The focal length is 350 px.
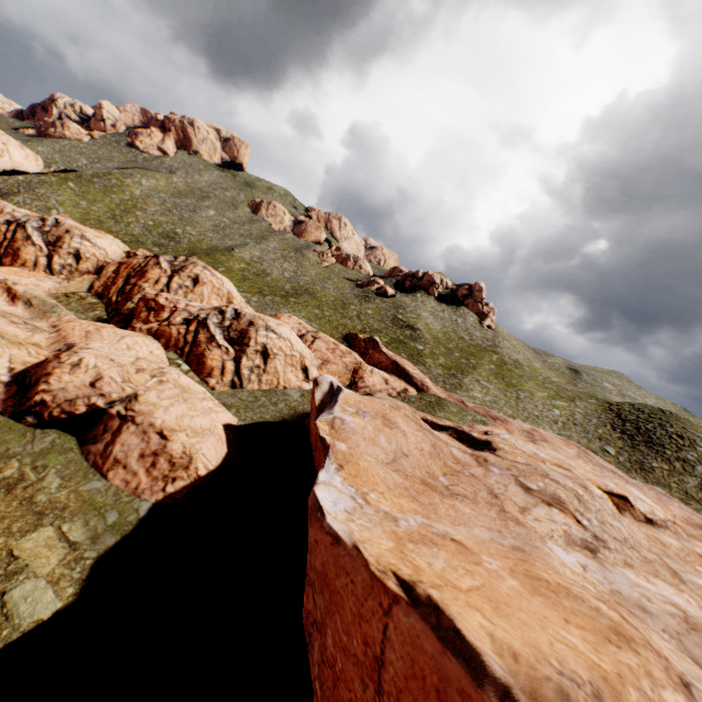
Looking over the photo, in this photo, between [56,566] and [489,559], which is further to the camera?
[56,566]

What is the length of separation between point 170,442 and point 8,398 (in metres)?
10.9

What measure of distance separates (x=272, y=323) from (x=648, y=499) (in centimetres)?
3634

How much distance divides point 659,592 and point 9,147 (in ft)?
339

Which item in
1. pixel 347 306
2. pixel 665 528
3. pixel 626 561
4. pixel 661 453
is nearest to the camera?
pixel 626 561

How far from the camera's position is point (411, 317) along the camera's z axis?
67.1 metres

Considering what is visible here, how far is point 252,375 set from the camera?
3328cm

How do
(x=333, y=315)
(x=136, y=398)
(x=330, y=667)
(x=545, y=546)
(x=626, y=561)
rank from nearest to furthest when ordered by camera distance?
(x=330, y=667) → (x=545, y=546) → (x=626, y=561) → (x=136, y=398) → (x=333, y=315)

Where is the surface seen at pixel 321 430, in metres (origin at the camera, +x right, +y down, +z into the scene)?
(-1.51, 4.13, 18.25)

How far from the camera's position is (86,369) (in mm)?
23078

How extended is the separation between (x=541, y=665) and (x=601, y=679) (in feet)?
5.64

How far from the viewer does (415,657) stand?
7348 millimetres

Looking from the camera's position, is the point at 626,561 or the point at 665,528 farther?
the point at 665,528

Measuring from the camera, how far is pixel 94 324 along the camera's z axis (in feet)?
105

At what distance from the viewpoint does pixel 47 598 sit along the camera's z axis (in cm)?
1370

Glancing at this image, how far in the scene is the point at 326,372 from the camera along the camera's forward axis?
127 ft

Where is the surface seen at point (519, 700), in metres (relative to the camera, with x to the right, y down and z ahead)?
(3.01, 6.25, 6.28)

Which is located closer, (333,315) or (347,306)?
(333,315)

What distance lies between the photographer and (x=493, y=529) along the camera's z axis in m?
14.4

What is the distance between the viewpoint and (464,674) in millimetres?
6723

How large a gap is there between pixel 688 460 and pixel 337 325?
152 feet

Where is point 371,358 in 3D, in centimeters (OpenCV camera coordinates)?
(264, 93, 4559)

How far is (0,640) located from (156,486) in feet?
25.5
